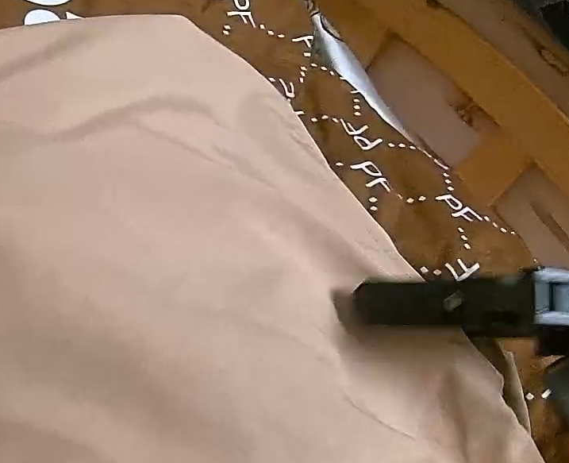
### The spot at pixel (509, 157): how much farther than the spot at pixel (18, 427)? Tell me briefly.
That's about 16 inches.

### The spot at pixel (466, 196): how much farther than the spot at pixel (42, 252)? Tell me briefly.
That's about 12 inches.

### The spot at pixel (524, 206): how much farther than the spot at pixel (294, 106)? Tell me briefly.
That's about 3 inches.

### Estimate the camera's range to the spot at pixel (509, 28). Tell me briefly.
21 inches, roughly.

